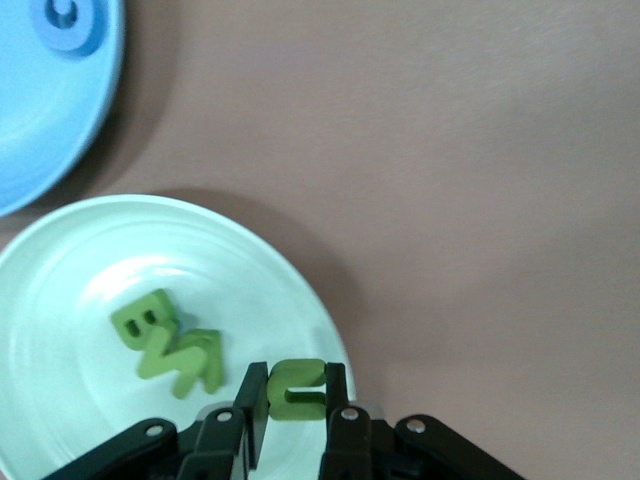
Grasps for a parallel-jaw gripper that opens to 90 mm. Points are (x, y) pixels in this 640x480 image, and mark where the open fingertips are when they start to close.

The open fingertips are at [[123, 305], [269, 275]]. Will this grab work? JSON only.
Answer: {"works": false, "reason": "finger_hits_object"}

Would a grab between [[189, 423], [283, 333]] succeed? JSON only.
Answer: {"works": false, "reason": "slips"}

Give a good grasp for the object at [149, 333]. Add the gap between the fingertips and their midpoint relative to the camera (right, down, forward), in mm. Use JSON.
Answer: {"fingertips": [[106, 354], [245, 329]], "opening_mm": 81, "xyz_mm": [-78, 52, 200]}

